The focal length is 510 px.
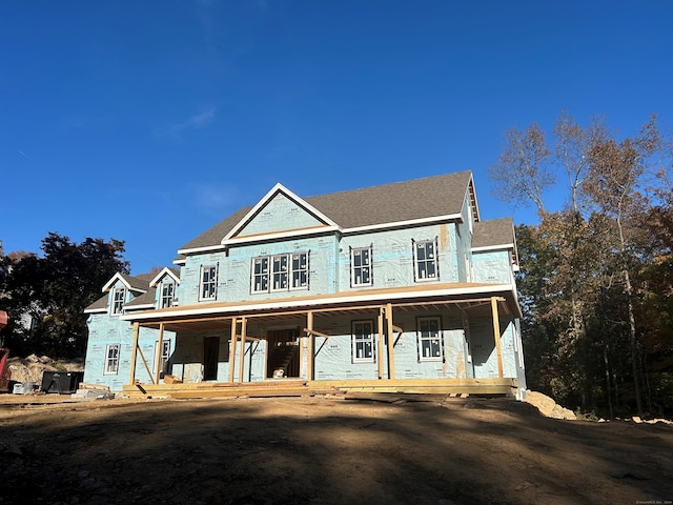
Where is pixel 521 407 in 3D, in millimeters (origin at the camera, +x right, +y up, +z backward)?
(5140, -4320, -14336)

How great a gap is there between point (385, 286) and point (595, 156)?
65.6ft

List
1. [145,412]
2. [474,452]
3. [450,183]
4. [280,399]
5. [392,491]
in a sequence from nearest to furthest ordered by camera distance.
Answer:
[392,491] → [474,452] → [145,412] → [280,399] → [450,183]

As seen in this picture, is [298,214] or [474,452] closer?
[474,452]

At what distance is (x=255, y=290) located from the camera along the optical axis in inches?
900

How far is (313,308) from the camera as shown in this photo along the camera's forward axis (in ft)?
63.3

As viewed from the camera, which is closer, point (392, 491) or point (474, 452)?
point (392, 491)

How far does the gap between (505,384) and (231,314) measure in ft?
35.2

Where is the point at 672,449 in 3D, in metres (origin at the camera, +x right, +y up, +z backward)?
(5.91, -3.47, -9.05)

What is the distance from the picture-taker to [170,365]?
2542 cm

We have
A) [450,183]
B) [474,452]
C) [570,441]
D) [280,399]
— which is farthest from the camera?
[450,183]

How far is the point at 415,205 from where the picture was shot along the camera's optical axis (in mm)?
21984

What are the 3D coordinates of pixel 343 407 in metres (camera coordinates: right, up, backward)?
(0.17, -3.89, -12.91)

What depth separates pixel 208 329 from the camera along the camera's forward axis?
953 inches

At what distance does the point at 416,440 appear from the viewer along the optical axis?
868 cm

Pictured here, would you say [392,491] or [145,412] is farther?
[145,412]

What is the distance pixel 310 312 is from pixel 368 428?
9668 mm

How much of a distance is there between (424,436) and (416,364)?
10.4 m

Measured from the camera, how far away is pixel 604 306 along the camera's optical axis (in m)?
33.9

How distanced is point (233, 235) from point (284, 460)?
1742cm

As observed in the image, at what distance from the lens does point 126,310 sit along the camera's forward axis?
29500mm

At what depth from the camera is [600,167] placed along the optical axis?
32062 mm

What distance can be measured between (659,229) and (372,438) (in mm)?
26136
